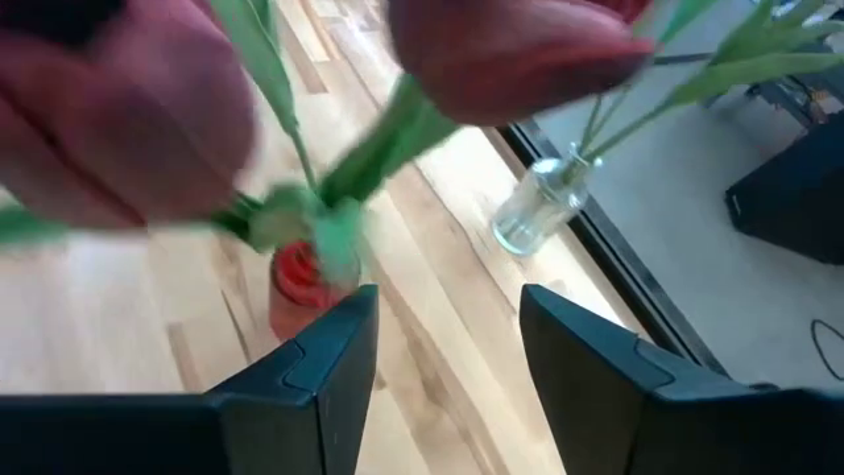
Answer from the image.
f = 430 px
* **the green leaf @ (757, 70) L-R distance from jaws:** Right 19.6 centimetres
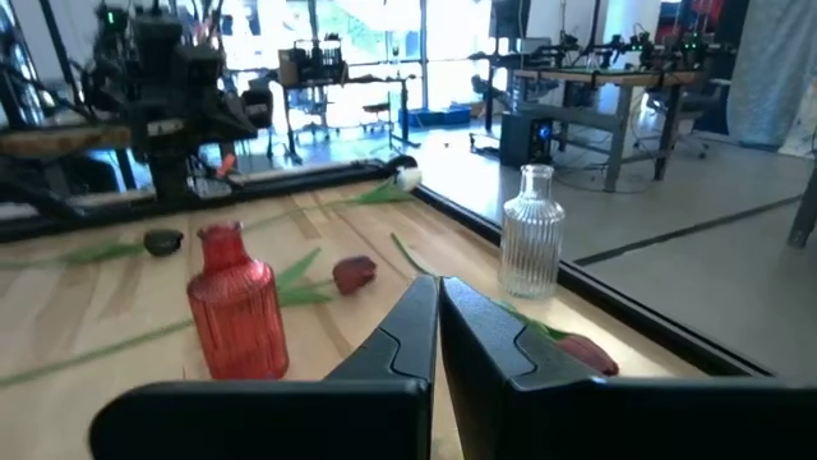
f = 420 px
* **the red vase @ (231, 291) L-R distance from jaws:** Left 12.8 centimetres
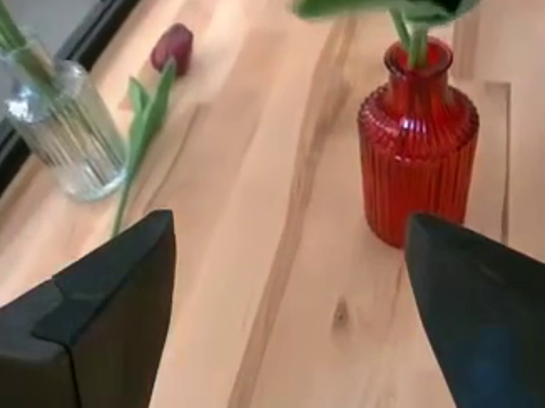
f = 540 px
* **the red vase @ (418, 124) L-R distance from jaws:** Right 7.2 centimetres
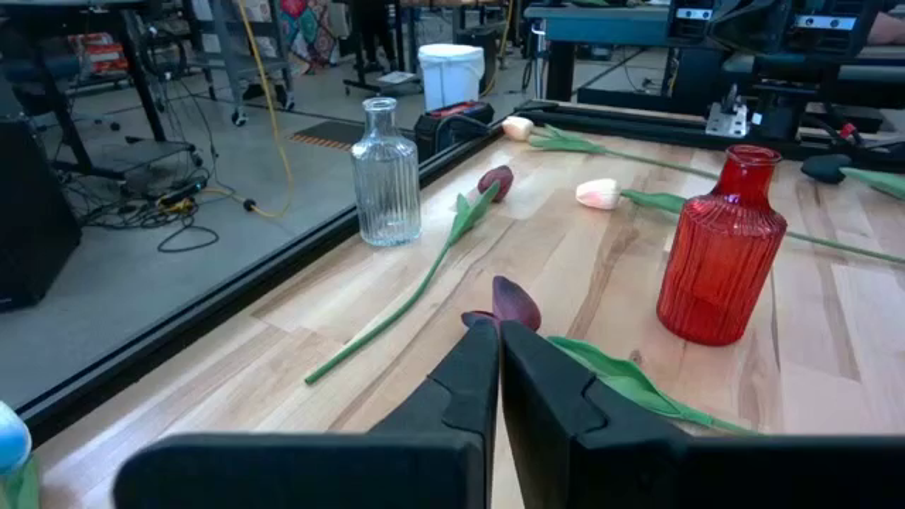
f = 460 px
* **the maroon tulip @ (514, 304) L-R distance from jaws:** Right 2.7 centimetres
